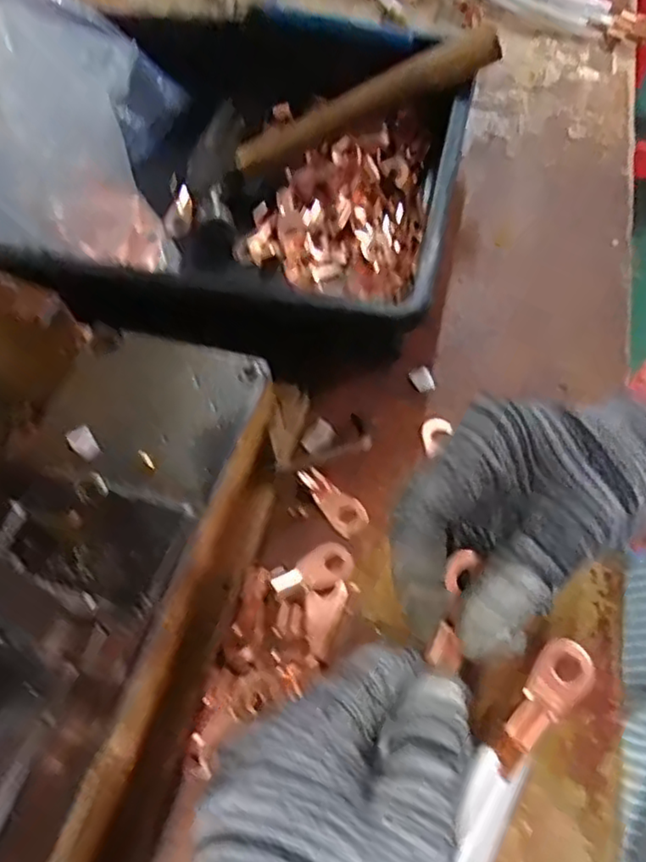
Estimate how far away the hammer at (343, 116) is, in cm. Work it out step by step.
Edge pixels: (187, 168), (497, 32)
Real size parallel to the image plane ≈ 22.5 cm
Size in pixels = √((497 − 187)² + (168 − 32)²) = 339 px
Focal length ≈ 660 px
Distance from the camera = focal length × real size / size in pixels = 660 × 22.5 / 339 = 43.8 cm
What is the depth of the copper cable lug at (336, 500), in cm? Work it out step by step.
Edge pixels: (309, 469), (360, 533)
Real size parallel to the image plane ≈ 4.3 cm
Size in pixels = √((360 − 309)² + (533 − 469)²) = 82 px
Distance from the camera = focal length × real size / size in pixels = 660 × 4.3 / 82 = 34.6 cm
